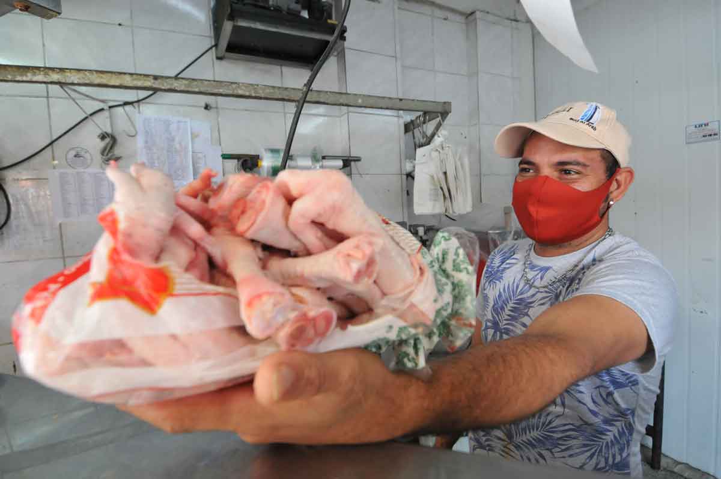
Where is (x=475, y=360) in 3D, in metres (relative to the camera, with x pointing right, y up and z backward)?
(0.19, -0.20, -0.58)

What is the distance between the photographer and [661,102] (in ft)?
6.15

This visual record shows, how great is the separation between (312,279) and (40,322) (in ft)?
0.73

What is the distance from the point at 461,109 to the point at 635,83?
38.4 inches

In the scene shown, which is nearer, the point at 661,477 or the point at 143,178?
the point at 143,178

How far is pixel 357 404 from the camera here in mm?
412

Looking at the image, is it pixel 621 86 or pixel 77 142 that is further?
pixel 621 86

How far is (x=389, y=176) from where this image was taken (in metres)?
2.12

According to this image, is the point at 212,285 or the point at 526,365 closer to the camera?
the point at 212,285

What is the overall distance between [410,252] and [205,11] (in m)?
1.91

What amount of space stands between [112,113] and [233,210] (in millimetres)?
1619

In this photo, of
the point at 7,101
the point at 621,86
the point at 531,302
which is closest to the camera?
the point at 531,302

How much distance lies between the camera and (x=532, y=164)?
1115mm

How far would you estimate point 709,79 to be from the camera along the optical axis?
171 centimetres

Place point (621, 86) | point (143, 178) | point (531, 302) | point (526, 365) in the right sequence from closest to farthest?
point (143, 178) → point (526, 365) → point (531, 302) → point (621, 86)

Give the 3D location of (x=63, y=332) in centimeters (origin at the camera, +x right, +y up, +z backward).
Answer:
(-24, -7, -28)

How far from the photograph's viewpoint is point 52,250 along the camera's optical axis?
1.50 m

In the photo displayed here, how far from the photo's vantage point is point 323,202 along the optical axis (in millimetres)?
354

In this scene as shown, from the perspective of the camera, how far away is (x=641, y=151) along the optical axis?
197cm

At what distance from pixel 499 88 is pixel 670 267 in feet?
4.99

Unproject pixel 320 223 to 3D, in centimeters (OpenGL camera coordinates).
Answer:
(-4, 2, -39)

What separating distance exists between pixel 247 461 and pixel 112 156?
157 cm

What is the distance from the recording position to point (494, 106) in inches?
97.6
